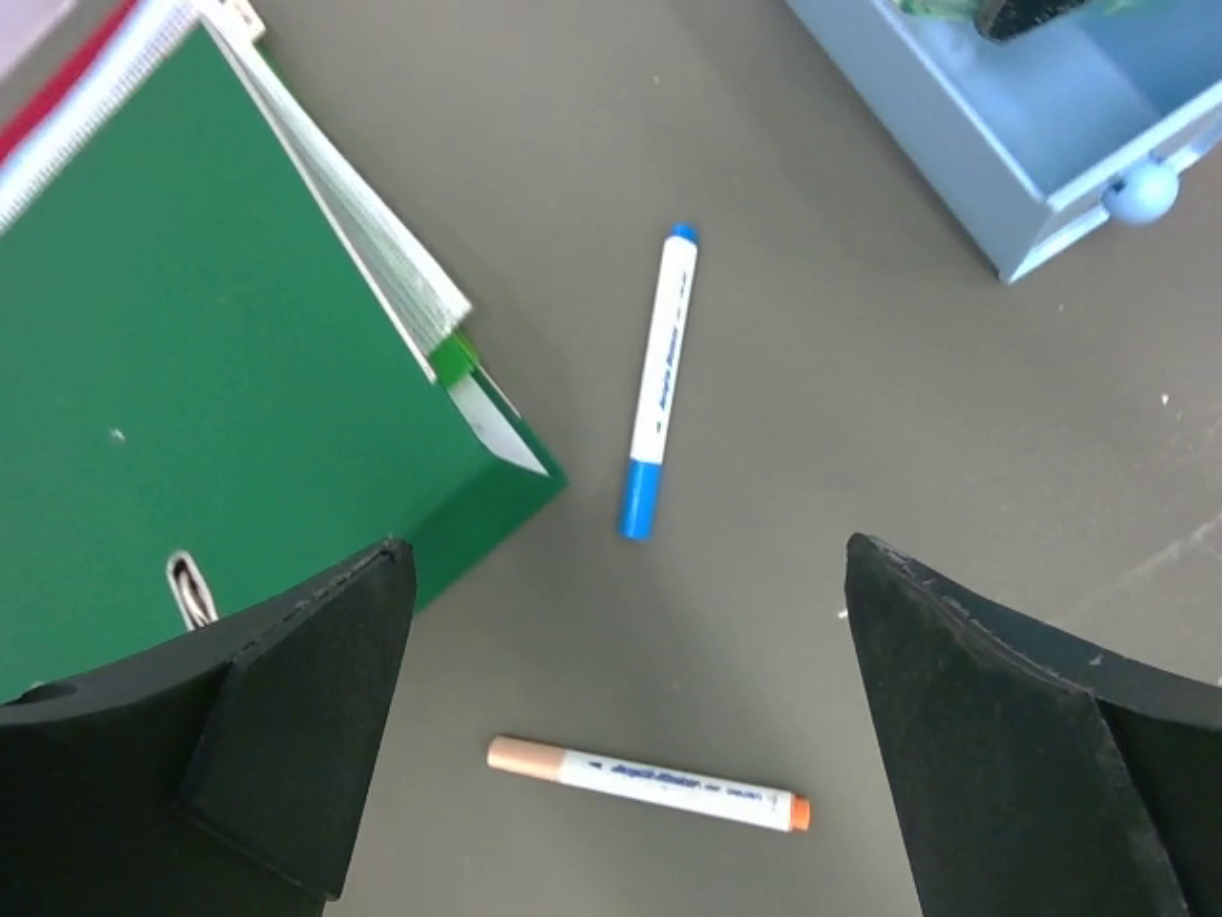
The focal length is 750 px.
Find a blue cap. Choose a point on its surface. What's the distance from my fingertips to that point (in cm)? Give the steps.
Where the fingertips would meet: pixel (625, 556), depth ≈ 14.9 cm
Blue cap: pixel (642, 472), depth ≈ 28.5 cm
Ahead = object depth - fingertip depth = 28.5 - 14.9 = 13.6 cm
Right of the fingertips ≈ 0.7 cm
Down from the fingertips ≈ -1.4 cm
Distance = √(ahead² + right² + down²) = √(13.6² + 0.7² + (-1.4)²) = 13.7 cm
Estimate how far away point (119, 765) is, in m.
0.065
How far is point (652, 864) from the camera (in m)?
0.281
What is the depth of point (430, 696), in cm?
30.9
